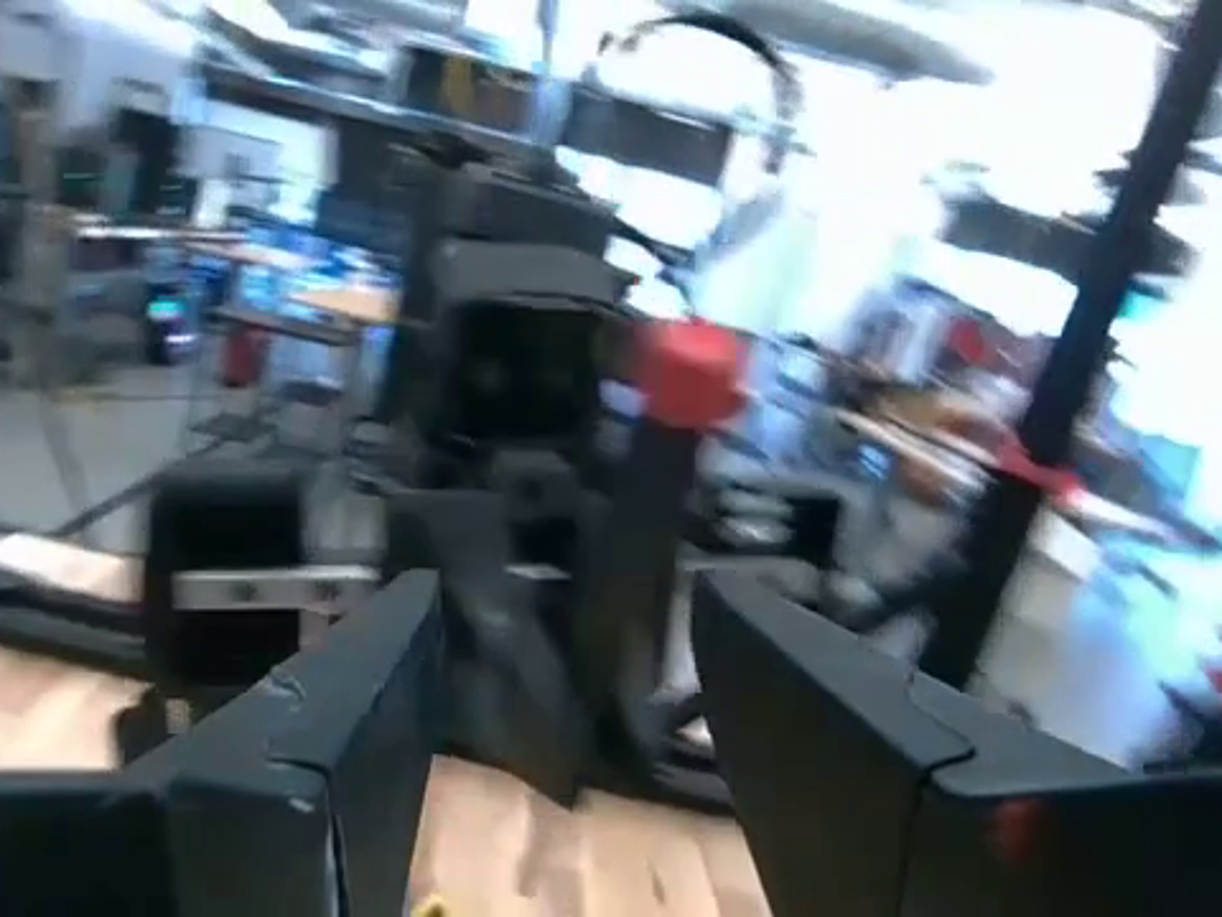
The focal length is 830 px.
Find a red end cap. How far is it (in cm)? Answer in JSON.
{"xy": [691, 390], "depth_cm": 10.5}
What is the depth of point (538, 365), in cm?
22.5
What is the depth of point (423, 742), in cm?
8.9
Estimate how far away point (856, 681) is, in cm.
7.2
